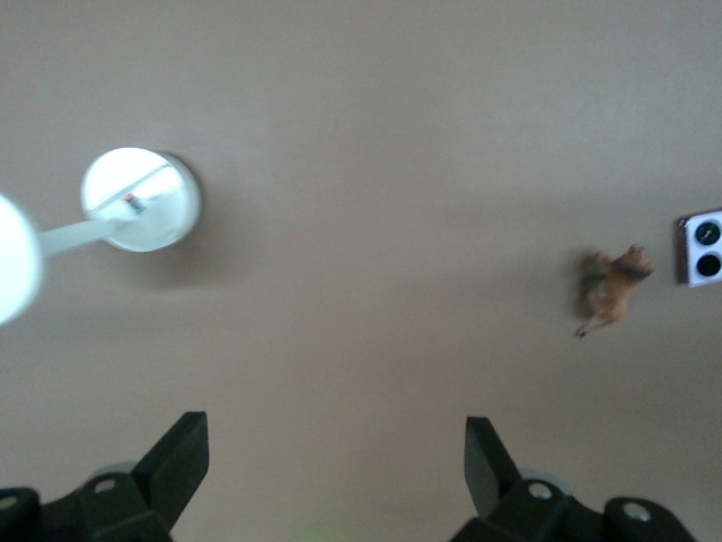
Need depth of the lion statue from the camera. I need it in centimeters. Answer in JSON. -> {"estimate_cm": 50.2}
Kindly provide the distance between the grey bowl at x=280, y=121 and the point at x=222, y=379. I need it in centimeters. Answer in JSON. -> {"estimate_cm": null}
